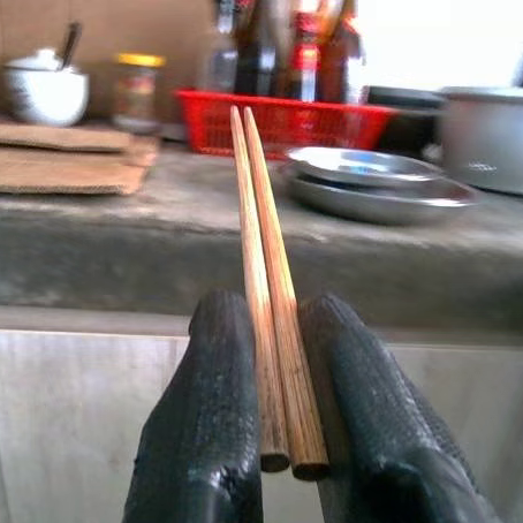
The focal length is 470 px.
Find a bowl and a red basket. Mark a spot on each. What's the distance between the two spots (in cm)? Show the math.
Bowl: at (51, 98), depth ~ 73.4 cm
Red basket: at (289, 123), depth ~ 66.2 cm
Gap in the image plane ~ 37.0 cm
Depth gap = 73.4 - 66.2 = 7.2 cm
Distance = sqrt(gap in the image plane**2 + depth gap**2) = sqrt(37.0**2 + 7.2**2) = 37.7 cm
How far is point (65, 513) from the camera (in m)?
0.466
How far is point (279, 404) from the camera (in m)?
0.077
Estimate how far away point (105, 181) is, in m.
0.438
